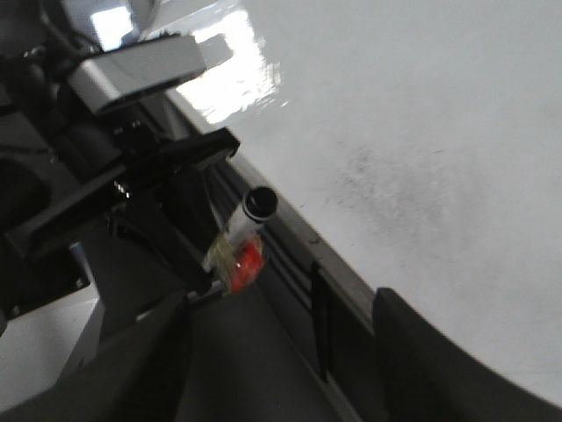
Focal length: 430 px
> Say the depth of the spot at (127, 141). Give it in inches. Just the number.
10.2
> Which is closer to the camera if you compare the spot at (222, 21) and the spot at (421, 76)?
spot at (421, 76)
> Distance from the spot at (242, 32) to the spot at (541, 340)? Give it in inches. Just the number.
18.7
> Is the spot at (242, 32) farther from the camera than the spot at (463, 338)? (yes/no)
Yes
